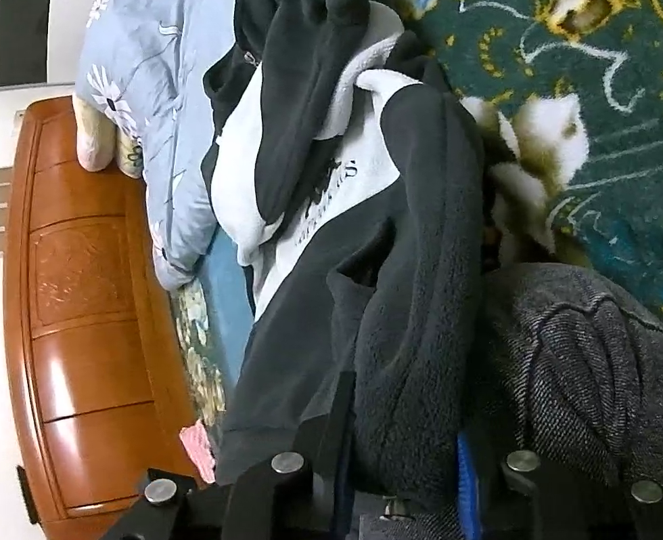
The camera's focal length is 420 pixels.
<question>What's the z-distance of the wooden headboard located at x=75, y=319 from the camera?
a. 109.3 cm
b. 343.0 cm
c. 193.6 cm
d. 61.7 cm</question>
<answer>a</answer>
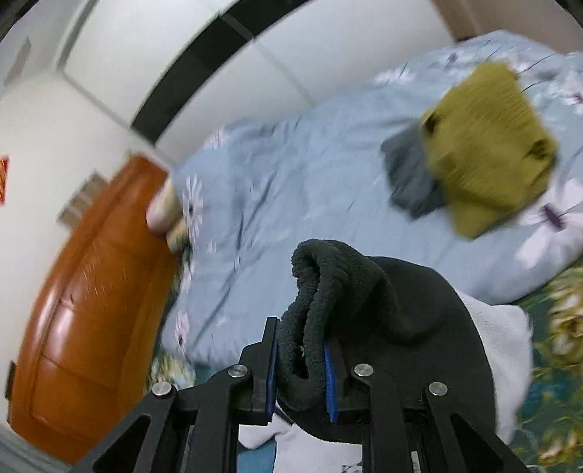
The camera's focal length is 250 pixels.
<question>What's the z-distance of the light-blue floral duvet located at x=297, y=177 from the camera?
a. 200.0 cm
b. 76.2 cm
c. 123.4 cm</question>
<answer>b</answer>
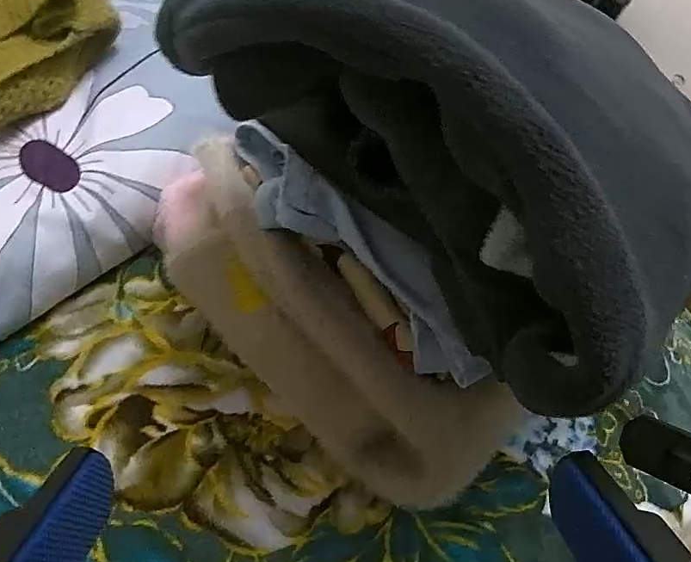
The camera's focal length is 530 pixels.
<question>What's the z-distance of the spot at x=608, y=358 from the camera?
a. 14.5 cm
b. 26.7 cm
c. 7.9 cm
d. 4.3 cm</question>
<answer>c</answer>
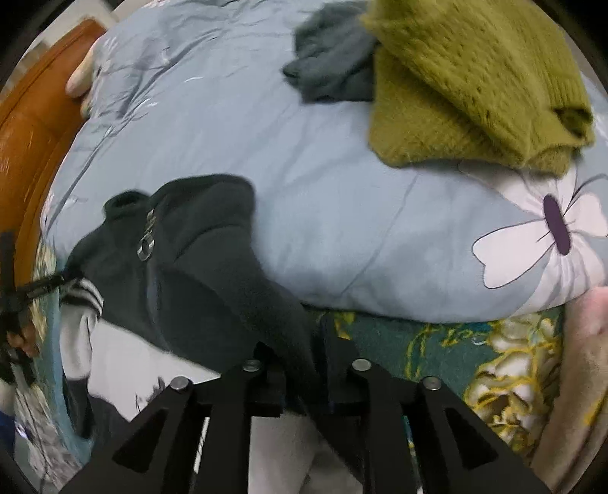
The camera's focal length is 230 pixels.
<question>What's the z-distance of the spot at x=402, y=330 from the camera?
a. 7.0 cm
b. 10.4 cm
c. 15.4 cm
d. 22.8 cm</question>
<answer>c</answer>
